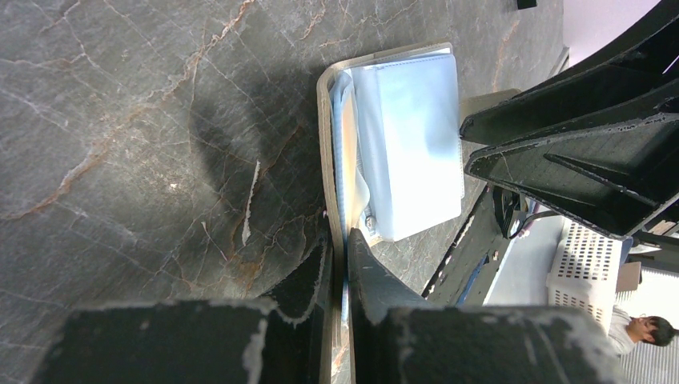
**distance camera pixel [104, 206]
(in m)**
0.102 m.

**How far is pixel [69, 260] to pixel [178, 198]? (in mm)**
About 35 mm apart.

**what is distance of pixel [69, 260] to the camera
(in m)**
0.097 m.

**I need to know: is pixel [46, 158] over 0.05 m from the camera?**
Yes.

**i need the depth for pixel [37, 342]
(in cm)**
It's roughly 9.4 cm from the lens.

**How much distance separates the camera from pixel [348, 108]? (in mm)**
About 161 mm from the camera.

